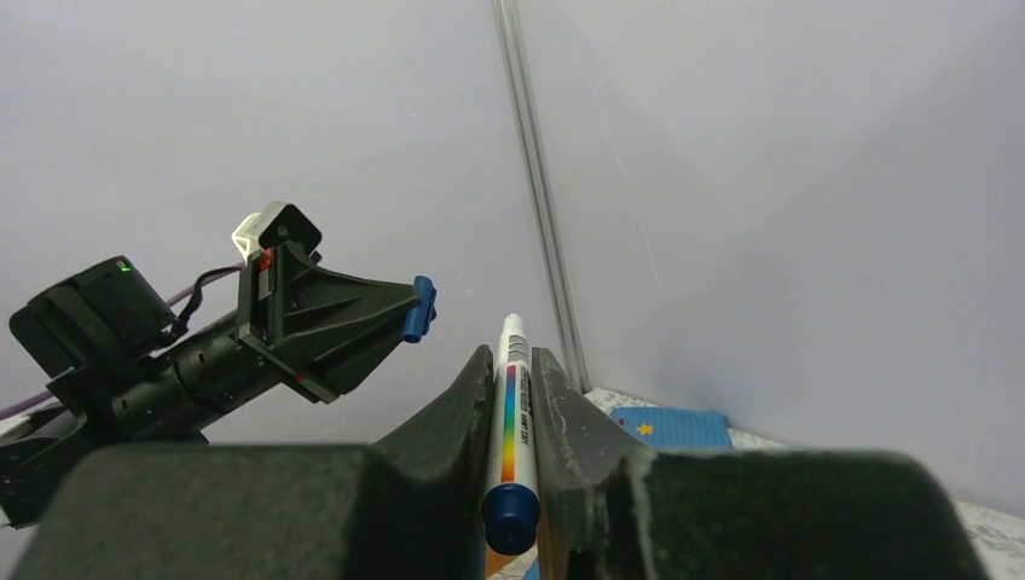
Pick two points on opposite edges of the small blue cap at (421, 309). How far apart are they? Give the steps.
True size: about 3.9 cm
Edges: (414, 342), (429, 279)
Apparent size = sqrt((429 - 414)^2 + (342 - 279)^2) = 65 px
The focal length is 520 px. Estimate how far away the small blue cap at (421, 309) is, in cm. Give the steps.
Depth = focal length * true size / apparent size = 520 * 3.9 / 65 = 31.2 cm
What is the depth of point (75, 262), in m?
0.596
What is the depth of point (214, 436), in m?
0.694
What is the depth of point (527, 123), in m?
0.950
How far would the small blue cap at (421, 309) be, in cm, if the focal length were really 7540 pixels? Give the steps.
Depth = focal length * true size / apparent size = 7540 * 3.9 / 65 = 452.4 cm
